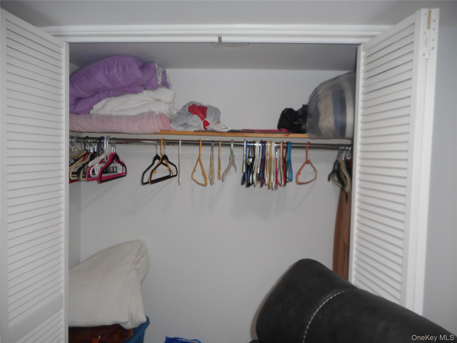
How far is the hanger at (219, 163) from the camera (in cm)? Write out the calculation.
Endpoints: (219, 140), (219, 180)
Actual size ~ 20.9 cm
Size in pixels = 180 - 140 = 40 px
Focal length ~ 330 px
Distance from the camera = focal length * actual size / size in pixels = 330 * 20.9 / 40 = 172.4 cm
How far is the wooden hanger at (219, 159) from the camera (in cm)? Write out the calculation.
Endpoints: (219, 140), (219, 180)
Actual size ~ 21.0 cm
Size in pixels = 180 - 140 = 40 px
Distance from the camera = focal length * actual size / size in pixels = 330 * 21.0 / 40 = 173.2 cm
